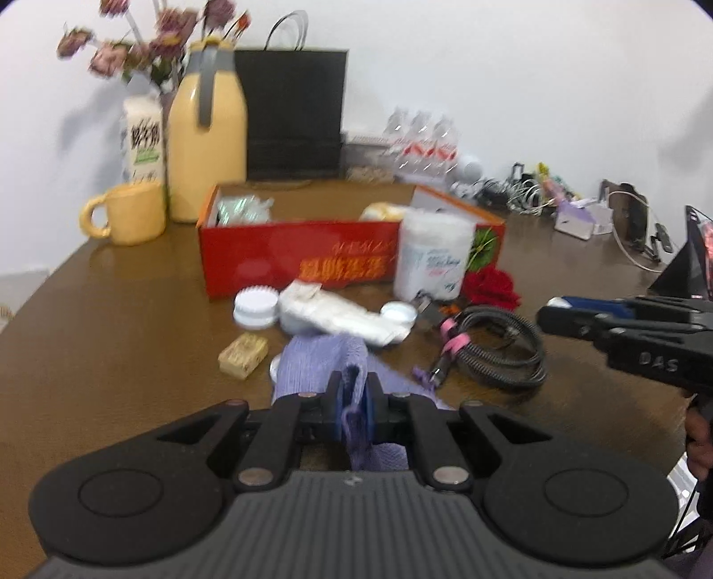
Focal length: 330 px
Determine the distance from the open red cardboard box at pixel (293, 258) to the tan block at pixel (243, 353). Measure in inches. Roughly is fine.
Best guess: 4 inches.
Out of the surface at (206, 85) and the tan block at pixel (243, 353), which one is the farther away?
The surface at (206, 85), by depth.
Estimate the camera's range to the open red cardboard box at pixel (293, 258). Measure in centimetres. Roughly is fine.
Looks like 29 centimetres.
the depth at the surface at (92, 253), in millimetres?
Around 366 millimetres.
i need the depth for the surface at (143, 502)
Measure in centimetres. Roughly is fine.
Maybe 4 centimetres.
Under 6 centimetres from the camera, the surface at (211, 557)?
Yes.
